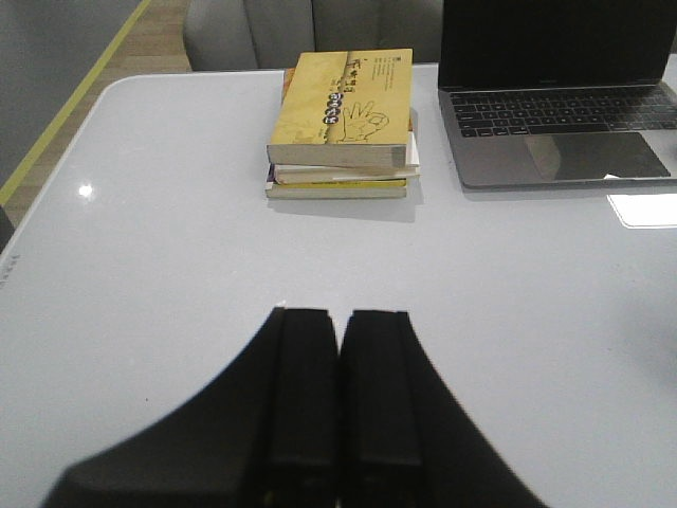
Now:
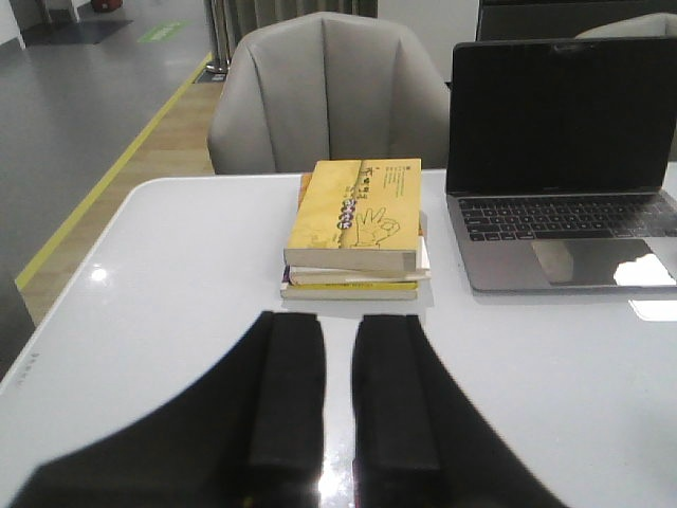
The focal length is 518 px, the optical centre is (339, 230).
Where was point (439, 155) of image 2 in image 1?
[432, 49]
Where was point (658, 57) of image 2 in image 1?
out of view
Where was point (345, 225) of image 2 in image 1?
[331, 120]
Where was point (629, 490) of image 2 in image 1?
[612, 372]
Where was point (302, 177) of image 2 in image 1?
[285, 72]
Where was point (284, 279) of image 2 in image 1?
[268, 179]
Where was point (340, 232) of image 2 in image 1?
[326, 127]
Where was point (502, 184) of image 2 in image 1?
[497, 78]
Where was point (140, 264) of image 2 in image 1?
[117, 165]
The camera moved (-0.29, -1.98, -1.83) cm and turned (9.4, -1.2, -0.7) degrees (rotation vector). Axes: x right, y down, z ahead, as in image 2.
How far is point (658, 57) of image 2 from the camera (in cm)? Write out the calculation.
Same point in image 1: out of view, so can't triangulate
Estimated depth ~ 66.1 cm
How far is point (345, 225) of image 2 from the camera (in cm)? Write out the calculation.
Same point in image 1: (331, 120)
Lens distortion: small
Corrected for the turn = (331, 120) rotated by (-9.4, 1.2, 0.7) degrees = (343, 207)
Shift in y = 207 - 225 = -18 px
Pixels from centre = 207 - 230 = -23 px
Depth = (focal length * move down - pixels from centre * move ahead) / shift = (518 * (-1.98) - (-23) * (-1.83)) / (-18) = (-1025.64 - 42.09) / (-18) = -1067.73 / (-18) = 59.3 cm
